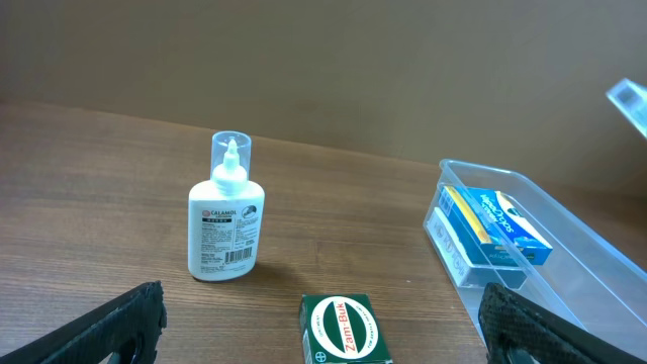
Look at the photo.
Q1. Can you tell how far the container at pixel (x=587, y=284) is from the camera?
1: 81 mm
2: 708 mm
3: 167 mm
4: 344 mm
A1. 4: 344 mm

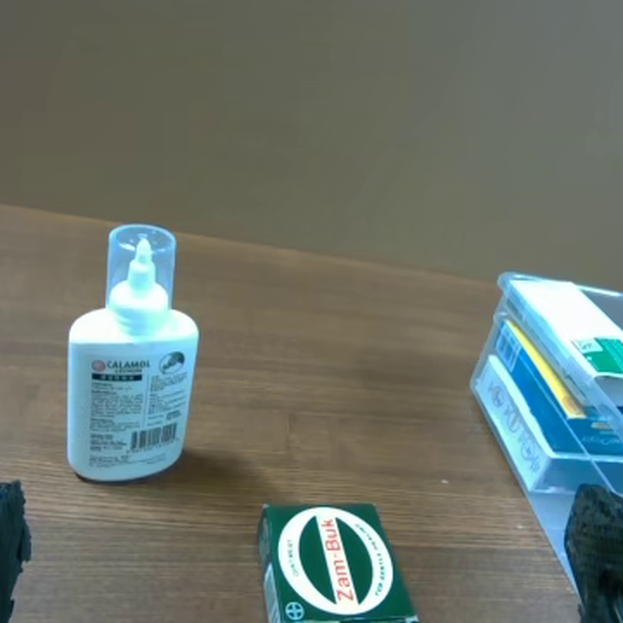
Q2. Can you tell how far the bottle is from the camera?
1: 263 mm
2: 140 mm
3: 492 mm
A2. 1: 263 mm

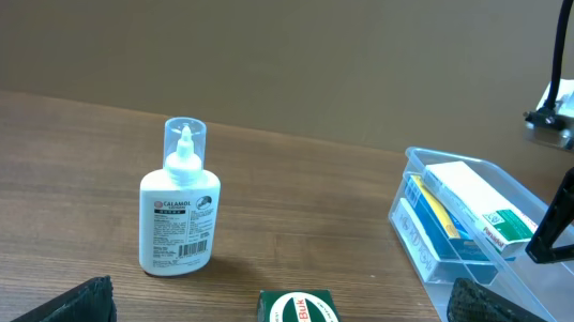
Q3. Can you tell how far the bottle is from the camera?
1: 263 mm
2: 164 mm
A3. 1: 263 mm

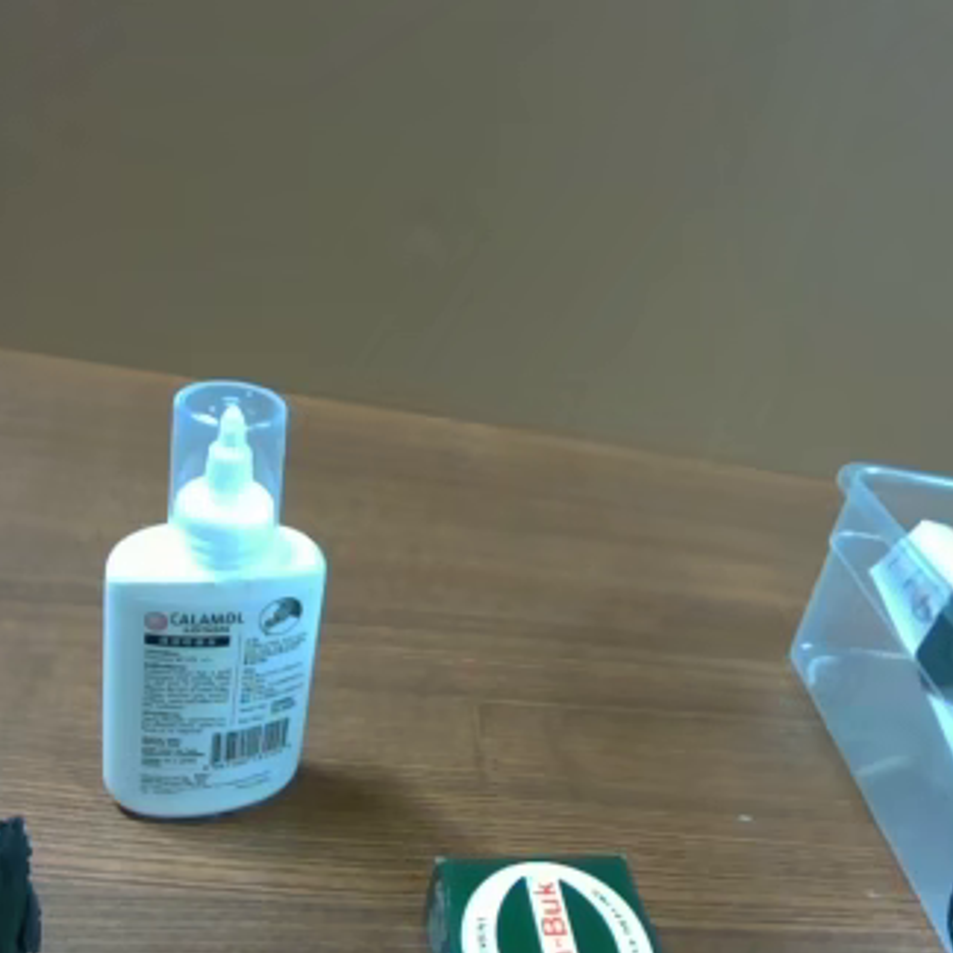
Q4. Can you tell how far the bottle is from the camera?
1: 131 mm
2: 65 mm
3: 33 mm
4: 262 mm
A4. 4: 262 mm

